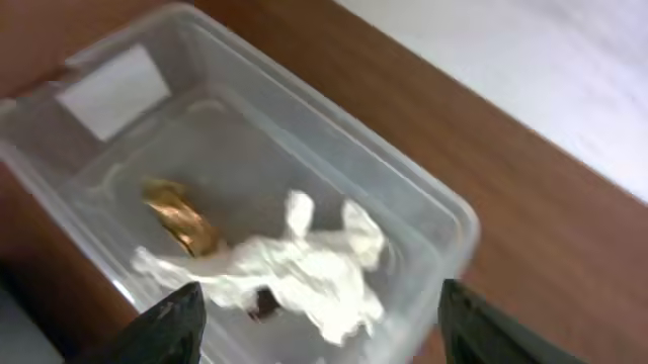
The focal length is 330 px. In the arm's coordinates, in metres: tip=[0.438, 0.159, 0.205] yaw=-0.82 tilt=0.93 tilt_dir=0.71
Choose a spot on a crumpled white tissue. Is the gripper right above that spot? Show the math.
Crumpled white tissue: at (308, 272)
Spot straight below the gripper: (307, 333)
Error right in the picture ≈ -0.002 m
Error up in the picture ≈ 0.044 m
Picture right, in the arm's axes = (cos(yaw), sin(yaw)) = (cos(-0.82), sin(-0.82)) = (0.682, -0.731)
Picture up, in the arm's axes = (-sin(yaw), cos(yaw)) = (0.731, 0.682)
Move = error right · picture right + error up · picture up = -0.002 · (0.682, -0.731) + 0.044 · (0.731, 0.682) = (0.031, 0.031) m
New position = tip + move = (0.438, 0.159) + (0.031, 0.031) = (0.469, 0.190) m
Length of the move = √(0.031² + 0.031²) = 0.044 m
Lined up (within 0.02 m)? 0.044 ≥ 0.02, so no
